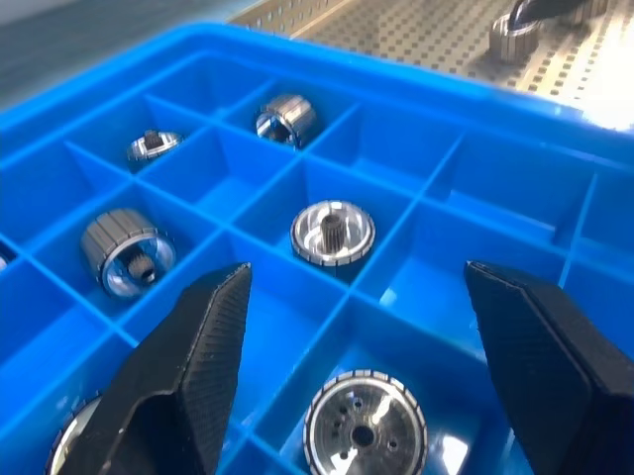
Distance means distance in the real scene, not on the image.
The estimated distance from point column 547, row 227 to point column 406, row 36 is 25.9 centimeters.
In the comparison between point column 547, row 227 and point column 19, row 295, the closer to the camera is point column 19, row 295.
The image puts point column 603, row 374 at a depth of 5.9 centimeters.
